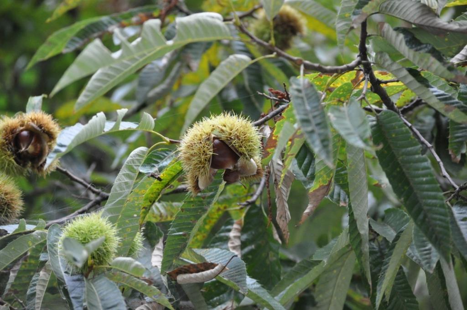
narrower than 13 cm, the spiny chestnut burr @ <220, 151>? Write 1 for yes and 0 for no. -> 1
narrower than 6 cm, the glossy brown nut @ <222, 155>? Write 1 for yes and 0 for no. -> 1
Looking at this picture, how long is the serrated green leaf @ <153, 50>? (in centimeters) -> 12.2
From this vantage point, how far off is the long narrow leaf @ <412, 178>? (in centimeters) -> 49.1
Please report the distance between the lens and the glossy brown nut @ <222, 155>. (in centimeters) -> 56.6
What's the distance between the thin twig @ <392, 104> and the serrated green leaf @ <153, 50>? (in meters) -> 0.196
